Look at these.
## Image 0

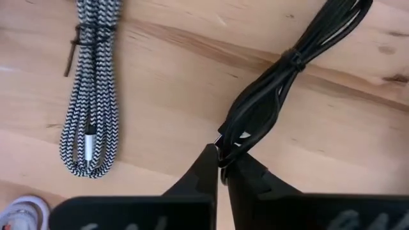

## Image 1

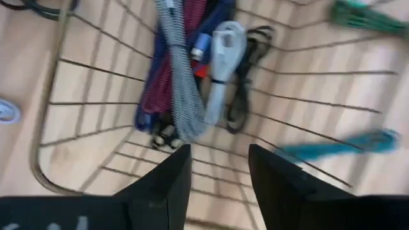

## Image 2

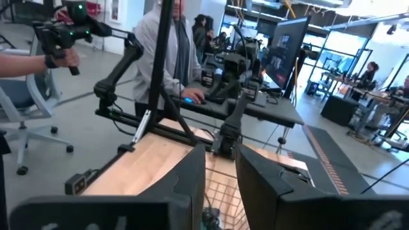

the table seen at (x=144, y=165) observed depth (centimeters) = 75
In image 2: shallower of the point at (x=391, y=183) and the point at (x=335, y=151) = point at (x=391, y=183)
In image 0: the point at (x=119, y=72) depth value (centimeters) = 13
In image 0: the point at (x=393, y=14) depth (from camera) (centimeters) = 11
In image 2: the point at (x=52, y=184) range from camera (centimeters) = 153
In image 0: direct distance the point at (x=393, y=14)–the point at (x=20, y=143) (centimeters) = 25
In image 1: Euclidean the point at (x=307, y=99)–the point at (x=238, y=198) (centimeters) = 16
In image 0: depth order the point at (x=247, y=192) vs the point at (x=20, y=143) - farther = point at (x=20, y=143)
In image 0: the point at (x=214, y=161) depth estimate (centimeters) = 8
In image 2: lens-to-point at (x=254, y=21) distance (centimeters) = 521
